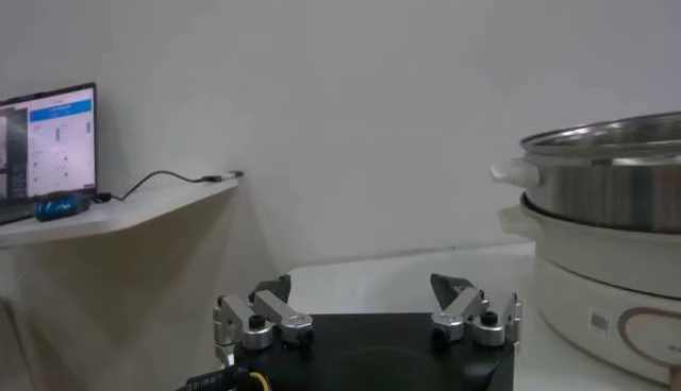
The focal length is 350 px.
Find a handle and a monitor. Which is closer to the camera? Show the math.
Handle: at (516, 172), depth ≈ 38.6 cm
Monitor: at (48, 120), depth ≈ 75.6 cm
Compare the depths: 38.6 < 75.6
Closer: handle
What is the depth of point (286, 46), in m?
0.680
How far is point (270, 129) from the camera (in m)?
0.718
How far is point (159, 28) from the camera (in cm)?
71.6
